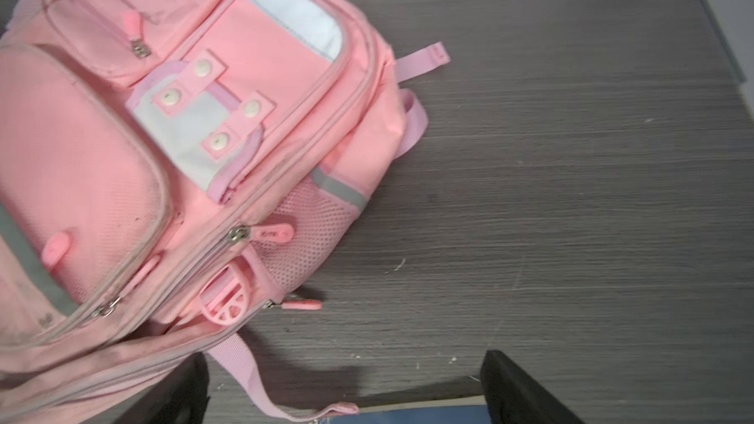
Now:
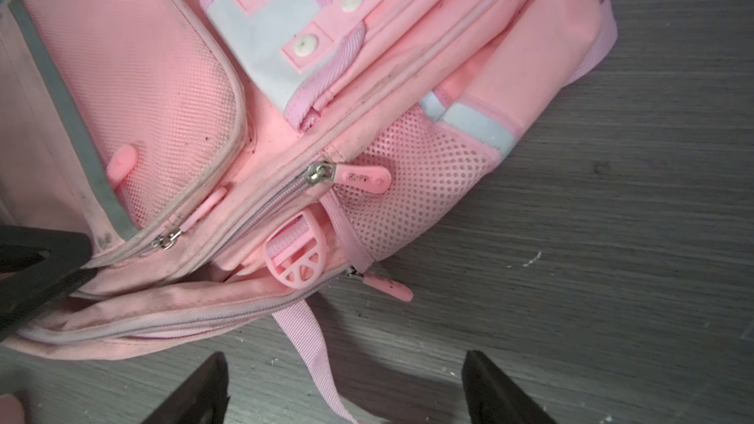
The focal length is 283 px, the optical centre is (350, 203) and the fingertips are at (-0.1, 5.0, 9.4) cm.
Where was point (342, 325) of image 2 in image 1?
[274, 342]
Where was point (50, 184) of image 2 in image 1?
out of view
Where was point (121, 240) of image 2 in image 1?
[62, 317]
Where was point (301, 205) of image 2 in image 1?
[227, 259]
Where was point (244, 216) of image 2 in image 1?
[179, 276]
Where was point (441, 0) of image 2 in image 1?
[313, 108]
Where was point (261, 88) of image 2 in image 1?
[185, 174]
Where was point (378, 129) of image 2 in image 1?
[280, 197]
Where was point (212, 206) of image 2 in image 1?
[147, 272]
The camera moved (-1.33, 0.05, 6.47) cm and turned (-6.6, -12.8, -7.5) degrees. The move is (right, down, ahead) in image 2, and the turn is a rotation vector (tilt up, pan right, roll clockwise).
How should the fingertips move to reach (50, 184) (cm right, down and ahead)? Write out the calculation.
Match in image 1: out of view, so can't triangulate
Estimated depth: about 16.8 cm
Right of the camera = (x - centre x) * depth / focal length = (50 - 350) * 16.8 / 283 = -17.8 cm
Down from the camera = (y - centre y) * depth / focal length = (184 - 203) * 16.8 / 283 = -1.1 cm
From the fingertips = (right, down, depth) - fingertips = (-17.8, -1.1, 16.8) - (-0.1, 5.0, 9.4) = (-17.7, -6.1, 7.4) cm
Between the fingers? no
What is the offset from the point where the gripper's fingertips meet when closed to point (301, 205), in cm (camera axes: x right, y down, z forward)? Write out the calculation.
Match in image 1: (227, 259)
Lens distortion: small
Without the rotation = (227, 259) rotated by (6.6, 12.8, 7.5) degrees = (294, 212)
Disparity in x = 294 - 301 = -7 px, too small to triangulate
Estimated depth: about 13.5 cm
Right of the camera = (x - centre x) * depth / focal length = (301 - 350) * 13.5 / 283 = -2.3 cm
Down from the camera = (y - centre y) * depth / focal length = (205 - 203) * 13.5 / 283 = 0.1 cm
From the fingertips = (right, down, depth) - fingertips = (-2.3, 0.1, 13.5) - (-0.1, 5.0, 9.4) = (-2.2, -4.9, 4.1) cm
Between the fingers? no
